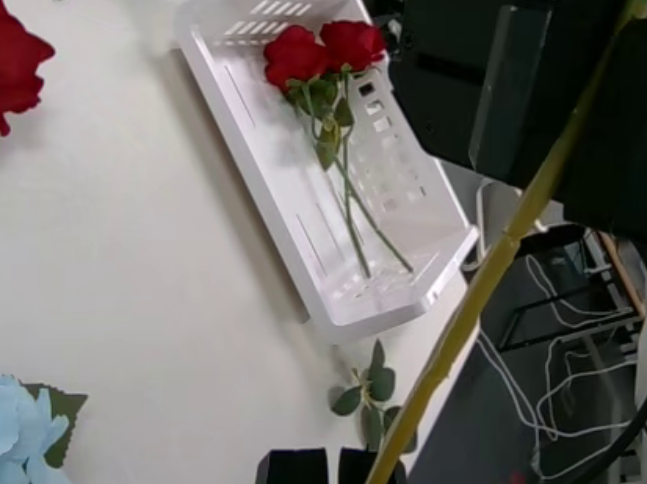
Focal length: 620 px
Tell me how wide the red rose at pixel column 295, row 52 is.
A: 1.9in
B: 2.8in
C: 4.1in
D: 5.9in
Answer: B
